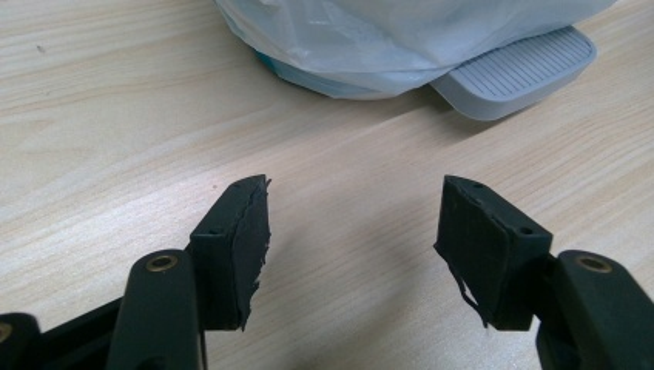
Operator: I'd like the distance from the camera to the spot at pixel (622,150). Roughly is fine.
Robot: 0.15 m
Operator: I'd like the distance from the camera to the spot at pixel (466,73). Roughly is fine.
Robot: 0.12 m
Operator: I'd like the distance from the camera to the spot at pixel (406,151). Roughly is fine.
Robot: 0.14 m
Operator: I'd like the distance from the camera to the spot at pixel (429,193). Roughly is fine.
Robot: 0.13 m
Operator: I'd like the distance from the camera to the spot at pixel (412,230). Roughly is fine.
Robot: 0.12 m
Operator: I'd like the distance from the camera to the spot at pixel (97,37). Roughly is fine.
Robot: 0.16 m
